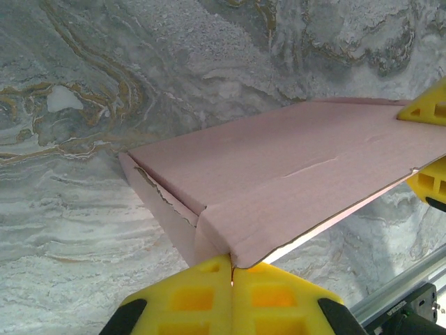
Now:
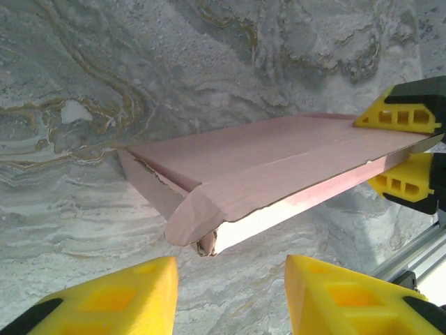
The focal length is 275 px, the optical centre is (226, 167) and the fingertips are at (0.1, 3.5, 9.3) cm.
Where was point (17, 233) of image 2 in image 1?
out of view
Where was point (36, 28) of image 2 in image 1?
[19, 1]
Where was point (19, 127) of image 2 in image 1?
out of view
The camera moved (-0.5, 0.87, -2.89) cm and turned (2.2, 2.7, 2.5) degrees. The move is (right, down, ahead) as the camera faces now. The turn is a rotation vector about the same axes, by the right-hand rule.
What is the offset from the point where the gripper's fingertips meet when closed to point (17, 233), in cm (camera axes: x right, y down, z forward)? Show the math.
In image 1: out of view, so can't triangulate
Estimated depth ≈ 19.4 cm
Right of the camera ≈ -15.0 cm
Down from the camera ≈ 4.7 cm
Offset = (right, down, depth) - fingertips = (-15.0, 4.7, 19.4) - (0.1, 3.5, 9.3) = (-15.1, 1.2, 10.1) cm
Would closing now pinch that exact spot? no
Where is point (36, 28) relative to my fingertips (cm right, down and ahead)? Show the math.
In image 1: (19, 1)
Lens distortion: small
With the camera's turn undone = (19, 1) rotated by (-2.2, -2.7, -2.5) degrees = (-4, 19)
Disparity in x = -4 - 36 = -40 px
Pixels from centre = -4 - 226 = -230 px
Depth = (focal length · move right - pixels from centre · move ahead) / disparity = (275 · (-0.5) - (-230) · (-2.89)) / (-40) = (-137.5 - 664.7) / (-40) = -802.2 / (-40) = 20.1 cm
Right of the camera ≈ -14.1 cm
Down from the camera ≈ -10.4 cm
Offset = (right, down, depth) - fingertips = (-14.1, -10.4, 20.1) - (0.1, 3.5, 9.3) = (-14.2, -13.9, 10.8) cm
Would closing now pinch that exact spot? no
